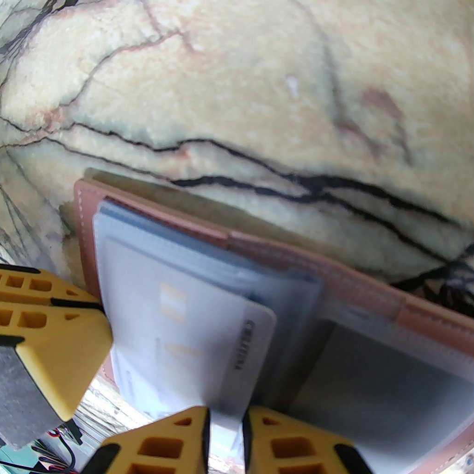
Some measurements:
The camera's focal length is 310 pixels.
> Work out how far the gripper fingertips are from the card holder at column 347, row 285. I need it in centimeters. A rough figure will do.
That's about 5 cm.
